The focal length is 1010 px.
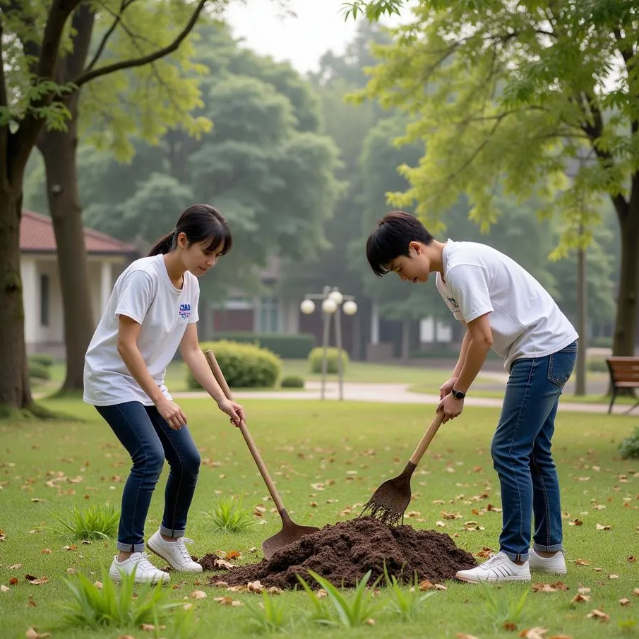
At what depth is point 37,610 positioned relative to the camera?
177 inches

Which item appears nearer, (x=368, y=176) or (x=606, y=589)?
(x=606, y=589)

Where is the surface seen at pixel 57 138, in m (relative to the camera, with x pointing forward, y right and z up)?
(19.93, -5.15, 3.57)

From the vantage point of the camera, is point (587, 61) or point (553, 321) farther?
point (587, 61)

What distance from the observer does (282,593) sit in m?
4.67

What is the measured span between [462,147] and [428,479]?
38.0 ft

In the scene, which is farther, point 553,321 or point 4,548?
point 4,548

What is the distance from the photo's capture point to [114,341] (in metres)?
4.94

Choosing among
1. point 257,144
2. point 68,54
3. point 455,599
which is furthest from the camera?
point 257,144

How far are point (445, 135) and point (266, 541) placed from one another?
15.3 meters

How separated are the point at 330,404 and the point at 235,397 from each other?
2.30m

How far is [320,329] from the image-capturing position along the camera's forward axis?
57.4m

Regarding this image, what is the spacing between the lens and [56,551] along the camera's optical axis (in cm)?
600

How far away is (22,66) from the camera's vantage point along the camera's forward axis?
16580mm

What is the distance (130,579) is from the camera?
4.02m

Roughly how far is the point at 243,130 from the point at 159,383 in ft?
135

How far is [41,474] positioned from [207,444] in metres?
3.37

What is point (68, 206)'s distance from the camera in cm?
2000

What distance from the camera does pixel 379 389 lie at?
2991 cm

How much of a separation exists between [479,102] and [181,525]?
1582 cm

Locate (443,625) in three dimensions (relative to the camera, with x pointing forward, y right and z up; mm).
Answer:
(4056, 497, -1226)

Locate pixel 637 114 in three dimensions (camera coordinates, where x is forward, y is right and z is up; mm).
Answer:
(11403, 3597, 2318)

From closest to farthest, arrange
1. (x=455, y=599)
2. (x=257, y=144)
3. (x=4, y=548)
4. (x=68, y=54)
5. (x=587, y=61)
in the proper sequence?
1. (x=455, y=599)
2. (x=4, y=548)
3. (x=587, y=61)
4. (x=68, y=54)
5. (x=257, y=144)
